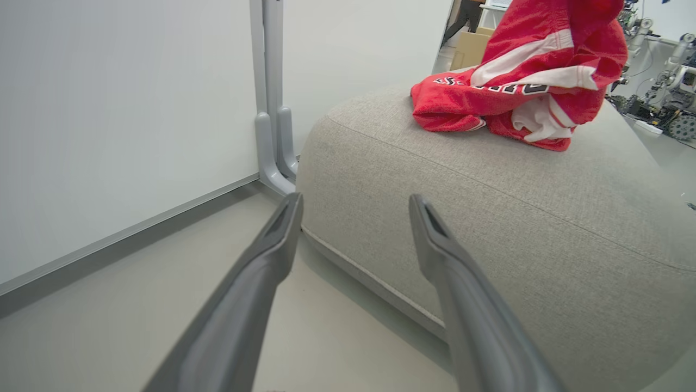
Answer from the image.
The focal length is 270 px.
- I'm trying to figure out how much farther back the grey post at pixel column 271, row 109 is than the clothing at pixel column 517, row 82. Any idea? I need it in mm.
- My estimate is 345 mm.
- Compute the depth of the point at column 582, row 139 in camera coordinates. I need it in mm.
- Depth: 373 mm.
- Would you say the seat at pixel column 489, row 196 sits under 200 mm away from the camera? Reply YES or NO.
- NO
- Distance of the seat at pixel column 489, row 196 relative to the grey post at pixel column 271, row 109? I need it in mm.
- ~531 mm
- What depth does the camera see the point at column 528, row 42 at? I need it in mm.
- Estimated at 303 mm.
